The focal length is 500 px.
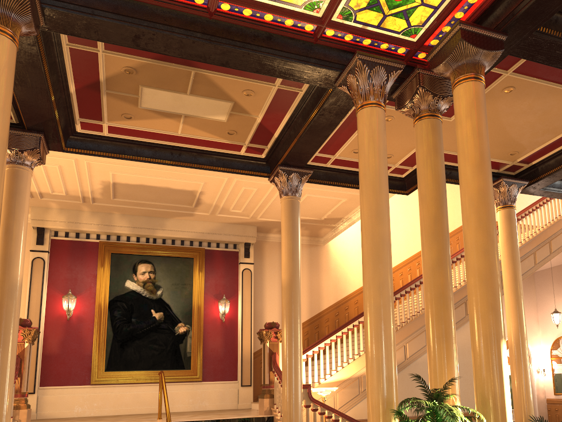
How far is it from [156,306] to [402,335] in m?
6.15

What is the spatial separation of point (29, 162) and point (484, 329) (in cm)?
692

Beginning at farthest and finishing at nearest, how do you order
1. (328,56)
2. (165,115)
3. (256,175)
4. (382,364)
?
(256,175)
(165,115)
(328,56)
(382,364)

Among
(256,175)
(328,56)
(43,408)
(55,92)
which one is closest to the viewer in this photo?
(328,56)

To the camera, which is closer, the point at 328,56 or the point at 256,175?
the point at 328,56

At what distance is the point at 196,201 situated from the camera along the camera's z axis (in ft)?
39.1

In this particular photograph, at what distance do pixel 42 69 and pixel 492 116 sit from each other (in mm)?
6394

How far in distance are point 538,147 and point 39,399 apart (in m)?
11.6

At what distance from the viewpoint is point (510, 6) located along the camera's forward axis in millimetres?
5686

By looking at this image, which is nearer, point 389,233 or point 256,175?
point 389,233

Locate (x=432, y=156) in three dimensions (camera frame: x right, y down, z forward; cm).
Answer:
(188, -67, 628)

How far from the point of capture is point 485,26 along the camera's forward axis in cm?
605

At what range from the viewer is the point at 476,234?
16.9 ft

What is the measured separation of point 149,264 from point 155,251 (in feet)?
1.21

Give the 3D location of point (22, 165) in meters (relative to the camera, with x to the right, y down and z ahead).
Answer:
(-3.80, -0.63, 7.96)

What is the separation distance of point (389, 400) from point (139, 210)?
8940mm

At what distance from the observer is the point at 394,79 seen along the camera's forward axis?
6.39 metres

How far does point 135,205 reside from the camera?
39.9 feet

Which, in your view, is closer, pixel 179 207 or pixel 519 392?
pixel 519 392

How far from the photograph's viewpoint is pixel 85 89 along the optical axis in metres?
7.58

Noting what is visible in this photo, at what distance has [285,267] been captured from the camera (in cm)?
870

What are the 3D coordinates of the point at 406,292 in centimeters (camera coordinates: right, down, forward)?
(279, 178, 1071)

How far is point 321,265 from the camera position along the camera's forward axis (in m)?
14.5
